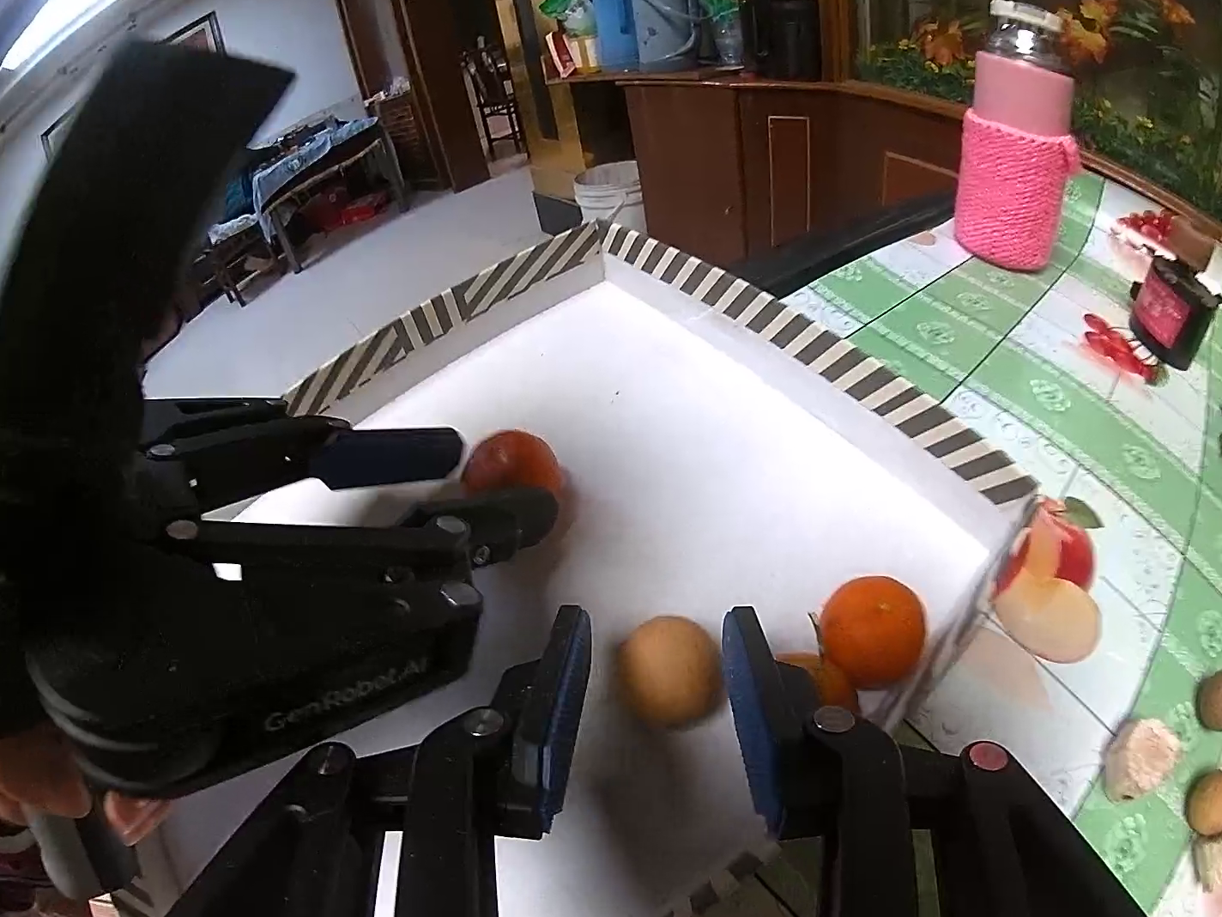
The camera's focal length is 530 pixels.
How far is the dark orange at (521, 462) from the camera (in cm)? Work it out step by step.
Real span ≈ 2.9 cm
Endpoints: (468, 460), (559, 465)
Span in pixels = sqrt((559 - 468)^2 + (465 - 460)^2) = 91 px
Distance = focal length * real span / span in pixels = 530 * 2.9 / 91 = 16.9 cm
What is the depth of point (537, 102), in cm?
161.5
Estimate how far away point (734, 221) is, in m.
1.29
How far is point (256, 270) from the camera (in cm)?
262.4
